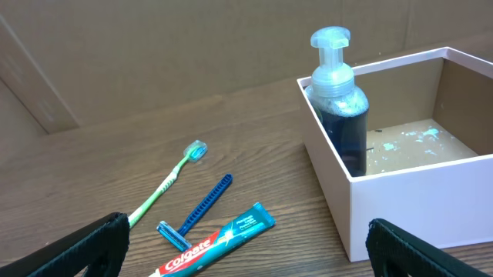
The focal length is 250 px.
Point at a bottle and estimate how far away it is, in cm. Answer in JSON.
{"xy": [337, 99], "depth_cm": 24.6}
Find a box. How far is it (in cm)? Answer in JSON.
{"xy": [424, 188], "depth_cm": 17.5}
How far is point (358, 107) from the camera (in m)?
0.245
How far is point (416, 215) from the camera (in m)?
0.191
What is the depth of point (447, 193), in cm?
17.8
